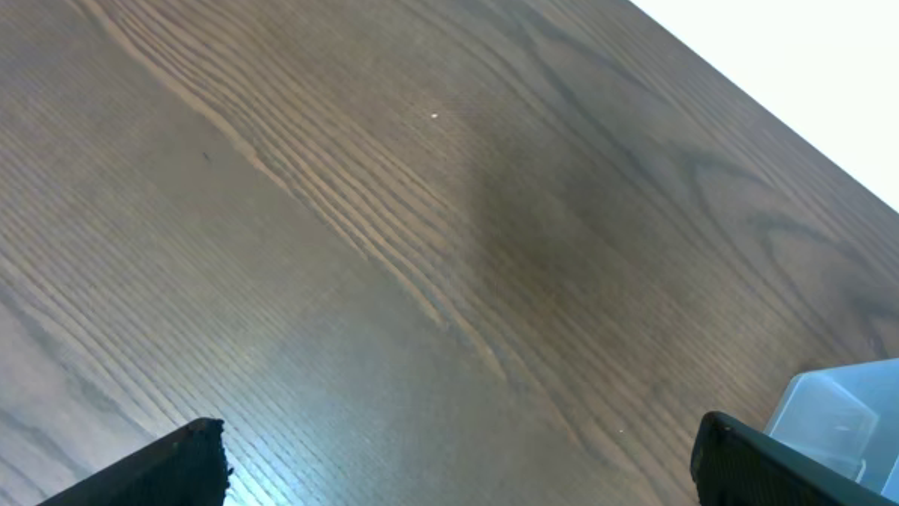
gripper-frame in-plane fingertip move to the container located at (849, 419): right by 32 cm; down by 21 cm
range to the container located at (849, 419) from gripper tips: 45 cm
